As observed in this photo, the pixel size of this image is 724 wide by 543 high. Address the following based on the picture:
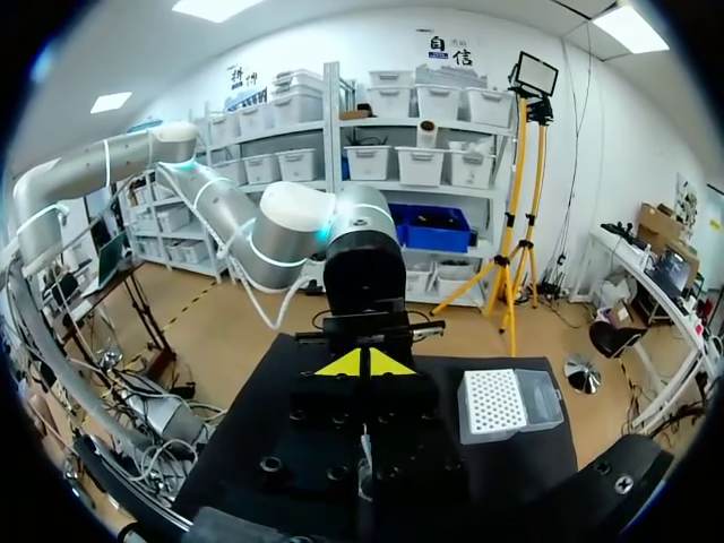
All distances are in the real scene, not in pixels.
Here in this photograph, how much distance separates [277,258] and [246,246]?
67 millimetres

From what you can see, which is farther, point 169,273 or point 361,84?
point 169,273

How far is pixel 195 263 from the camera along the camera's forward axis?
91.37 inches

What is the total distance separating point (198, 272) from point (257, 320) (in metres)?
1.270

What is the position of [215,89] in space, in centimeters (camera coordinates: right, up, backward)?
(-171.8, 197.6, -174.6)

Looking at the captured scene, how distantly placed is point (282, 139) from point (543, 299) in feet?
9.507

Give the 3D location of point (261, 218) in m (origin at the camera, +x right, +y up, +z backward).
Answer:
(-0.143, 0.061, -0.300)

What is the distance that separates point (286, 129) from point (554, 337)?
2.553 meters

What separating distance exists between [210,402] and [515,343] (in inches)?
81.84

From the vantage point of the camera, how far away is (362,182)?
1500 millimetres

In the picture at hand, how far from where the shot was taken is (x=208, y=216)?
0.347 meters

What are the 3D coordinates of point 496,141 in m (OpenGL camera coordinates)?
(0.981, 0.926, -1.449)

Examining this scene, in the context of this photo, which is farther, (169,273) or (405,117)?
(169,273)

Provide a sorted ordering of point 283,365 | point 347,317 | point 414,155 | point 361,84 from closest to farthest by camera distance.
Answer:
point 347,317 → point 283,365 → point 414,155 → point 361,84

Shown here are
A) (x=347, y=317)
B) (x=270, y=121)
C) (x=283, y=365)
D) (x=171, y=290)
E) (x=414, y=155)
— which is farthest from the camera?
(x=171, y=290)

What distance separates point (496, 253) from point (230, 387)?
6.419 ft

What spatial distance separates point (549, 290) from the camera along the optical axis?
6.109 feet

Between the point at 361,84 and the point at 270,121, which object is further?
the point at 361,84

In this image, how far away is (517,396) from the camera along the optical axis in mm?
305

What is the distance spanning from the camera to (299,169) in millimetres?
1541

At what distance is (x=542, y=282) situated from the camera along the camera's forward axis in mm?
1935

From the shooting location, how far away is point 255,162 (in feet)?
5.205

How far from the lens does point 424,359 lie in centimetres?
48.6
